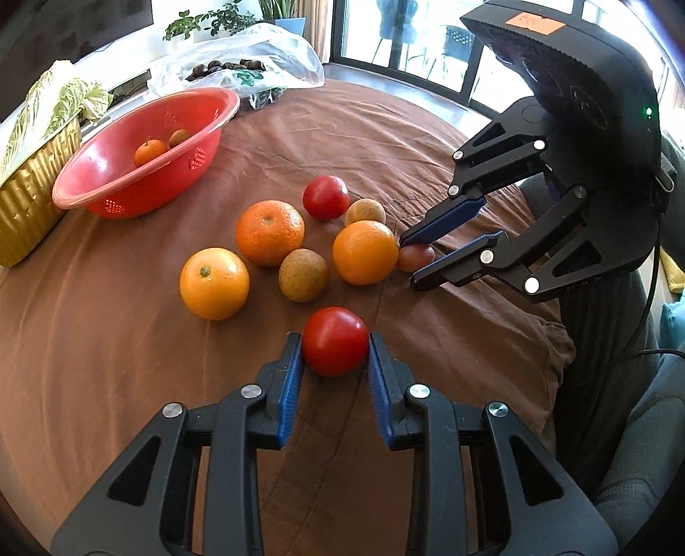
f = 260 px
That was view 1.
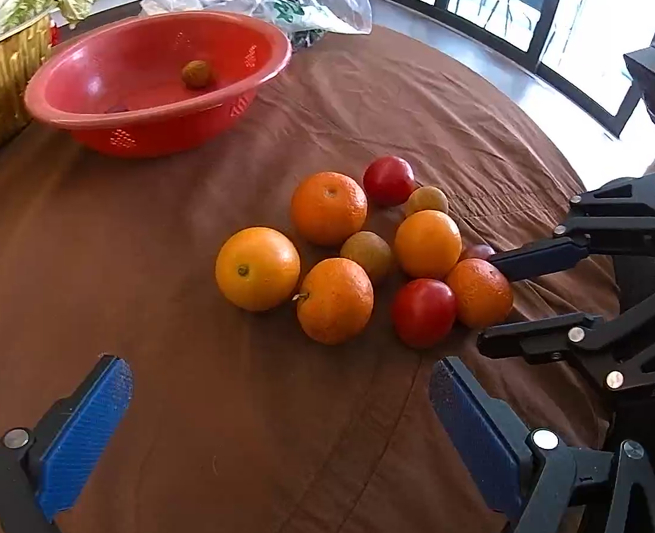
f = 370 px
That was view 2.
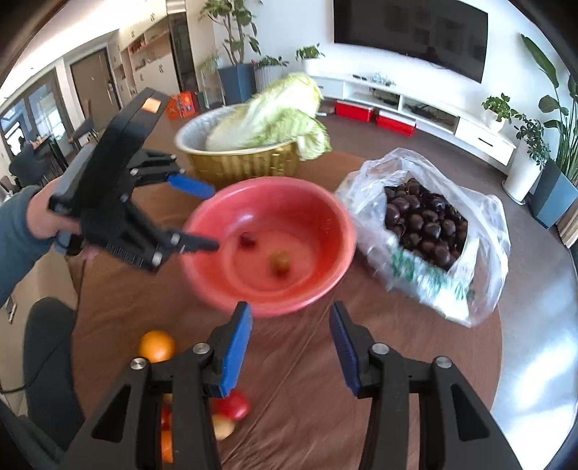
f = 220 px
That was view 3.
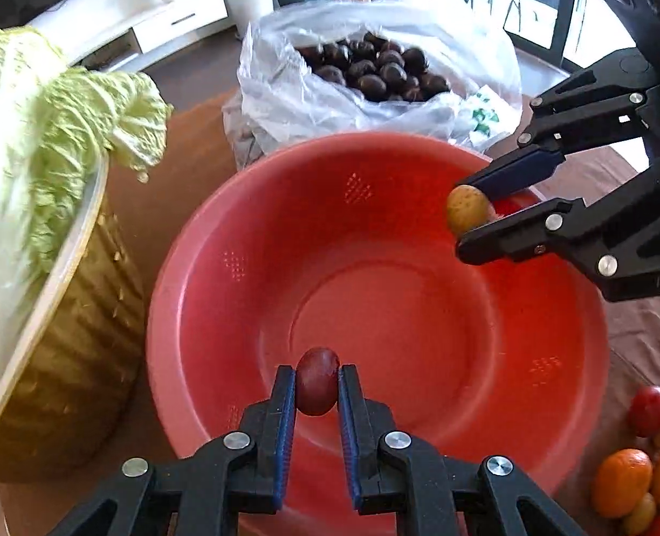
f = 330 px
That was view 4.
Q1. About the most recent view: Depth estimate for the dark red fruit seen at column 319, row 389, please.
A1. 11.1cm

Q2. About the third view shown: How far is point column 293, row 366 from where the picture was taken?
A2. 20.4cm

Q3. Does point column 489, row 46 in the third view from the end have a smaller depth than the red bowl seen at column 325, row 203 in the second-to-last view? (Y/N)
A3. N

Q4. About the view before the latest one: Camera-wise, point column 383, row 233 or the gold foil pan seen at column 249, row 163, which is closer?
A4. Point column 383, row 233

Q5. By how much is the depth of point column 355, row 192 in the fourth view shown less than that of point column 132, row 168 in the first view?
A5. 2.9cm

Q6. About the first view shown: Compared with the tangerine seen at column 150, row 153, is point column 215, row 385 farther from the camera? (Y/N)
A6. N

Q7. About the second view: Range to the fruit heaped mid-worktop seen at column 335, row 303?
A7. 14.8cm

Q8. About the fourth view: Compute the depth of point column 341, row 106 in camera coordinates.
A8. 18.8cm

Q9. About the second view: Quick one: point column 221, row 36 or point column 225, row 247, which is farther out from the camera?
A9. Point column 221, row 36

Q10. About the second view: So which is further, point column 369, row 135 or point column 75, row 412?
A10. Point column 369, row 135

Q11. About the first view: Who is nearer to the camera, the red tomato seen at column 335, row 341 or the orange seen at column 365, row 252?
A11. The red tomato

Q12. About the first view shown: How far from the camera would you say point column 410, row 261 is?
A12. 15.3cm

